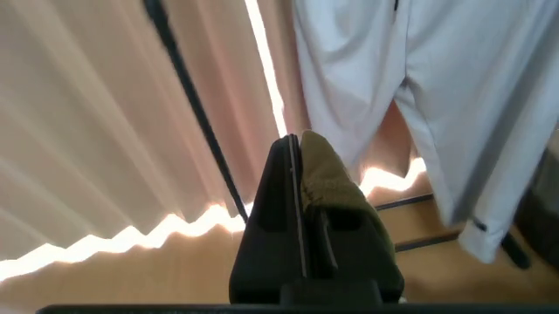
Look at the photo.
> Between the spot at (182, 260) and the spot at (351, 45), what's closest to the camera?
The spot at (351, 45)
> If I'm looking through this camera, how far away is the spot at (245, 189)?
107.8 centimeters
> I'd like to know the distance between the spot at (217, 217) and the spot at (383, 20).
92.5 centimeters
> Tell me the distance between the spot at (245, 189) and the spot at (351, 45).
67.2 centimeters
